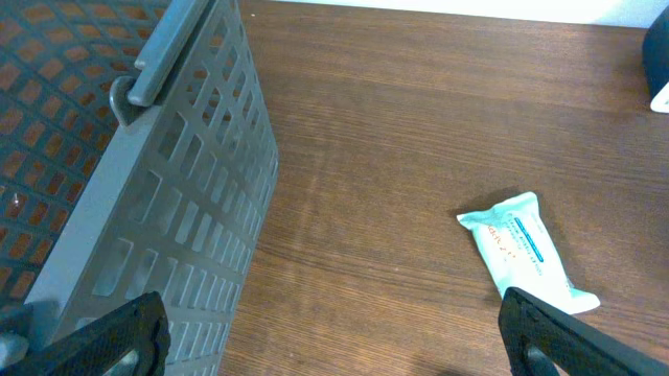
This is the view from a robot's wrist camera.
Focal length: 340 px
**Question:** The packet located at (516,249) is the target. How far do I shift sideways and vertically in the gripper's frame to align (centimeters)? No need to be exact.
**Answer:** 18 right, 13 down

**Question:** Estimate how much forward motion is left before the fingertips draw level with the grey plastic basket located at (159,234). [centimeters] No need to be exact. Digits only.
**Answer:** 9

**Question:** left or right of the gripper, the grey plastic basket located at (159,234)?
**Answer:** left

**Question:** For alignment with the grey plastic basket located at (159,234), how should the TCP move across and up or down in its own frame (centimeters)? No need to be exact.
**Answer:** 10 left, 3 down

